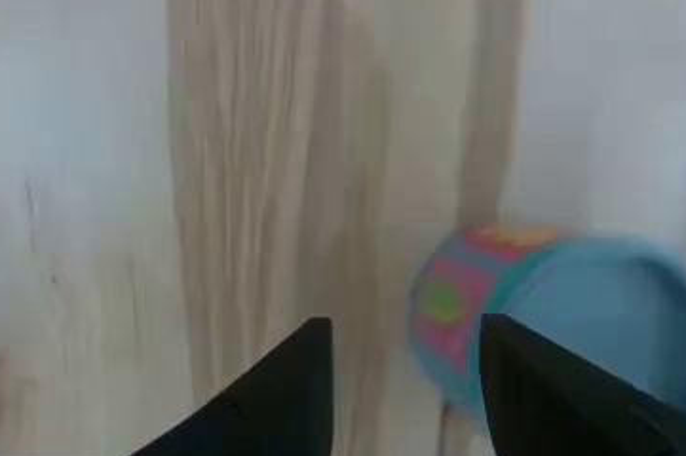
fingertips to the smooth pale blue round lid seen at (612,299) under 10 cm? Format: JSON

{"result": true}

